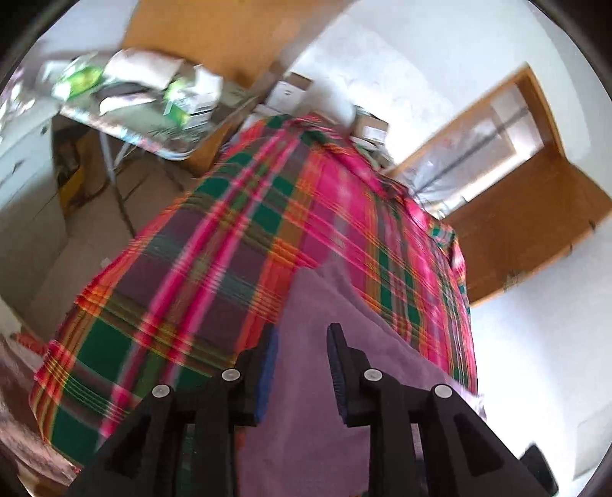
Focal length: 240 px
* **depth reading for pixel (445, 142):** 139.8 centimetres
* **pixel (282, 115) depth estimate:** 41.3 centimetres
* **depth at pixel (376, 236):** 41.0 centimetres
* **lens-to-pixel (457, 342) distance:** 46.6 centimetres
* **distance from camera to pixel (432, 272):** 53.0 centimetres
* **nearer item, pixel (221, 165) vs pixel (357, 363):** pixel (357, 363)
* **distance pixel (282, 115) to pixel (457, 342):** 65.7 centimetres
